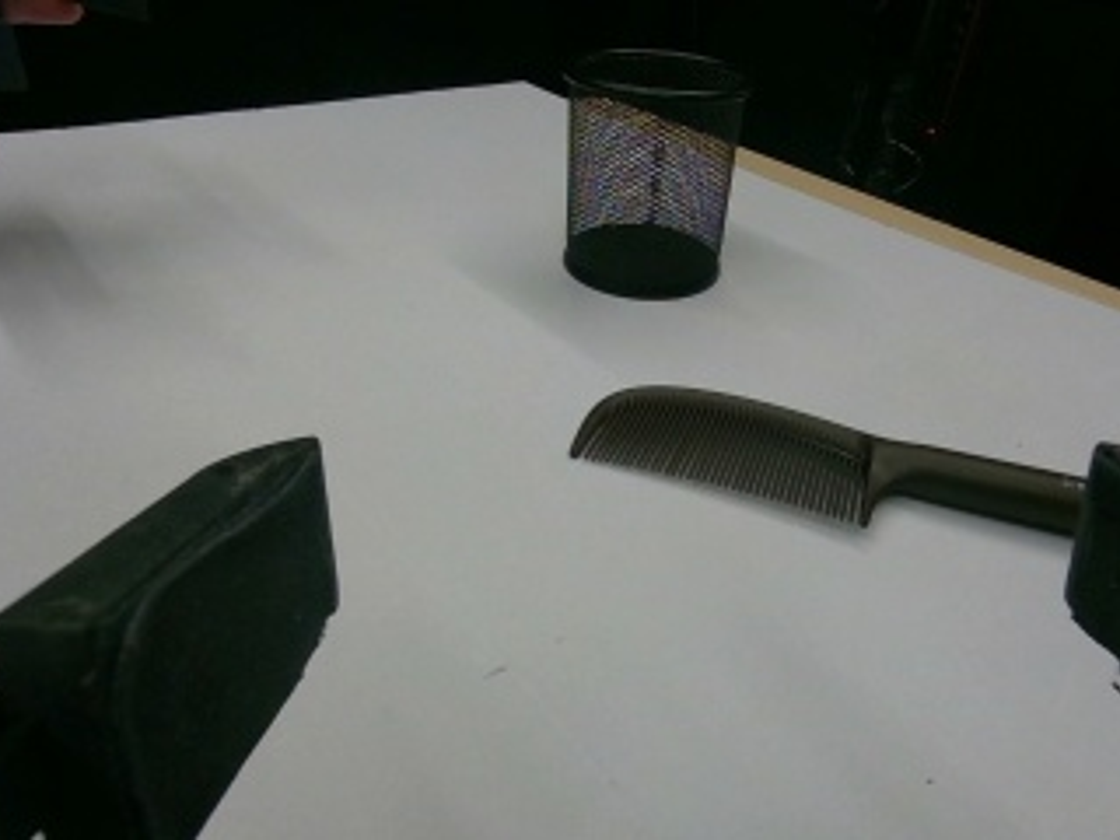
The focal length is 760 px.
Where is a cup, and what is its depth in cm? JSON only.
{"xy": [649, 169], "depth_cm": 34.0}
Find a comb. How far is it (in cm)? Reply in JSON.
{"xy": [789, 460], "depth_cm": 26.7}
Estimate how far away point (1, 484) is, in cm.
23.7
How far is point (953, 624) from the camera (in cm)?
22.1
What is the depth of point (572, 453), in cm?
27.1
